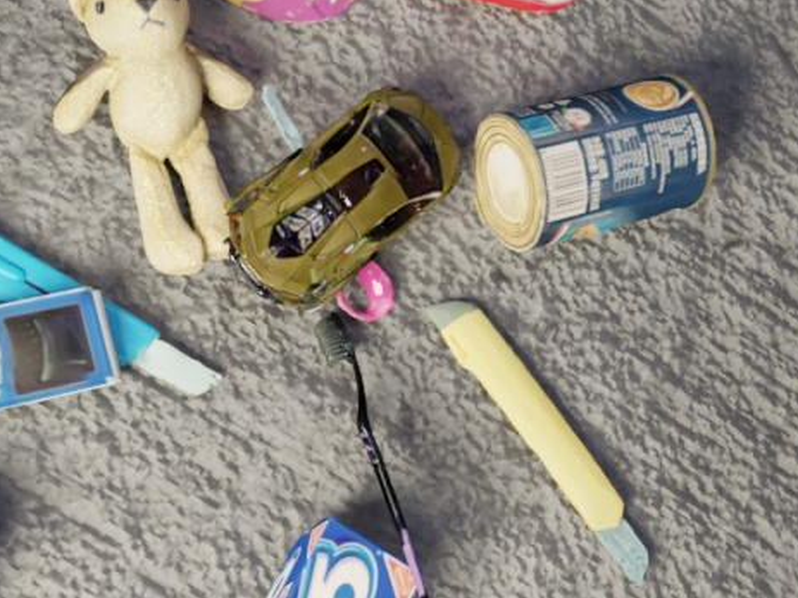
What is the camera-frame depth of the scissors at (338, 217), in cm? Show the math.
Opposite edges: (368, 94), (368, 320)
Physical span parallel to the image plane ≈ 11.8 cm
Span in pixels = 320 - 94 = 226 px
Focal length ≈ 1580 px
Depth = focal length * physical span / span in pixels = 1580 * 11.8 / 226 = 82.5 cm
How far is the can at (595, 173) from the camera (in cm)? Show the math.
Opposite edges: (476, 191), (714, 133)
Physical span parallel to the image plane ≈ 13.2 cm
Span in pixels = sqrt((714 - 476)^2 + (191 - 133)^2) = 245 px
Depth = focal length * physical span / span in pixels = 1580 * 13.2 / 245 = 85.1 cm
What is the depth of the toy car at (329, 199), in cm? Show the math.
Opposite edges: (244, 275), (446, 124)
Physical span parallel to the image plane ≈ 12.7 cm
Span in pixels = sqrt((446 - 244)^2 + (275 - 124)^2) = 252 px
Depth = focal length * physical span / span in pixels = 1580 * 12.7 / 252 = 79.6 cm
